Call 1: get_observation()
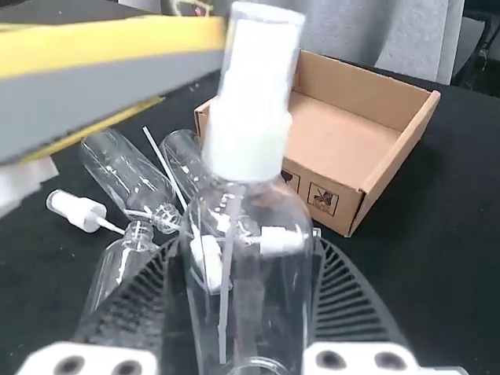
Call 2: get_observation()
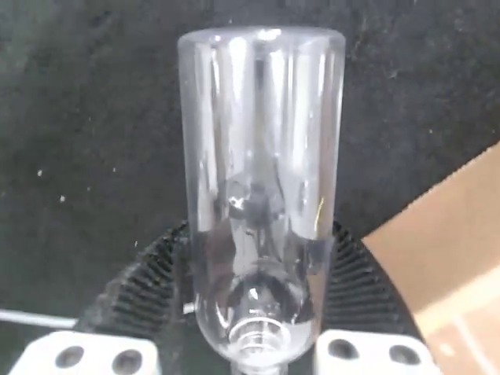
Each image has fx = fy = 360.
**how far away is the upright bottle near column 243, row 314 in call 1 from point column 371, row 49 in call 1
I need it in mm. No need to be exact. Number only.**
478

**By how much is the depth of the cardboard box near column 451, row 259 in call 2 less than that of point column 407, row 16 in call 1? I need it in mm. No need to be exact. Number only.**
339

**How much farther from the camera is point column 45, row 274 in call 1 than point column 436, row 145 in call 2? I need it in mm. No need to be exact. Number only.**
113

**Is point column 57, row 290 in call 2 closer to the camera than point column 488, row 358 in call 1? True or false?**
True

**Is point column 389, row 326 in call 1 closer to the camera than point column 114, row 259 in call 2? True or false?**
True

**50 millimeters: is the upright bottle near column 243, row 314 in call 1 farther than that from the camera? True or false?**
True

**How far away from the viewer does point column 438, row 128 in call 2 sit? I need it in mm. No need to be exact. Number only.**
133

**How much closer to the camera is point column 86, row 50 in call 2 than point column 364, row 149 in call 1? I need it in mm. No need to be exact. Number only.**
200

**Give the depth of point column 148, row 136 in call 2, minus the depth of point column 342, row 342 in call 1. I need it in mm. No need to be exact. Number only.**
53

